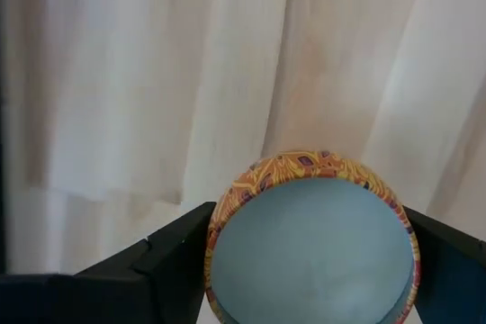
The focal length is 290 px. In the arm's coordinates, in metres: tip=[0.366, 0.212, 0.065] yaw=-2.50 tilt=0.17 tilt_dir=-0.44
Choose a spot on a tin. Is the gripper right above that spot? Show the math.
Tin: at (312, 242)
Where the gripper would land: (304, 215)
Gap right in the image ≈ 0.003 m
Gap up in the image ≈ 0.002 m
Image right, in the arm's axes = (cos(yaw), sin(yaw)) = (cos(-2.50), sin(-2.50)) = (-0.801, -0.598)
Image up, in the arm's axes = (-sin(yaw), cos(yaw)) = (0.598, -0.801)
Move = gap right × image right + gap up × image up = 0.003 × (-0.801, -0.598) + 0.002 × (0.598, -0.801) = (-0.001, -0.003) m
Goal = tip + move = (0.366, 0.212) + (-0.001, -0.003) = (0.365, 0.209) m
Length of the move = √((-0.001)² + (-0.003)²) = 0.003 m
Lined up (within 0.02 m)? 0.003 < 0.02, so yes
